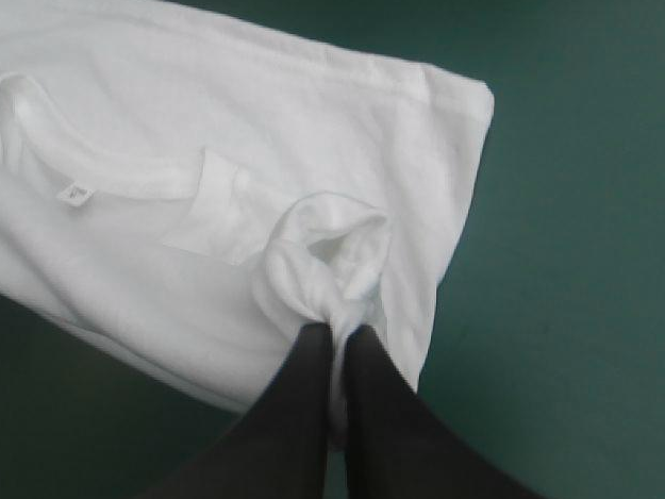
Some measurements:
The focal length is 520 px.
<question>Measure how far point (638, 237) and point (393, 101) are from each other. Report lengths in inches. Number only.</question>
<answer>5.3</answer>
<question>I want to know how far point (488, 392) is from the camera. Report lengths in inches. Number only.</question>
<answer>9.7</answer>
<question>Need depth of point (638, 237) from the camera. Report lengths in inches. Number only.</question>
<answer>9.7</answer>
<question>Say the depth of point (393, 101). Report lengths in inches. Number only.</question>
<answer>10.7</answer>
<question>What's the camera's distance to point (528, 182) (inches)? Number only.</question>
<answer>10.3</answer>
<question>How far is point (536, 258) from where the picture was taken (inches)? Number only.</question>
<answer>10.0</answer>
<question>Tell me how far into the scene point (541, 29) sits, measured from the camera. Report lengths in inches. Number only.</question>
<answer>10.9</answer>
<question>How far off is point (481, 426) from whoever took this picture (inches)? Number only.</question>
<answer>9.7</answer>
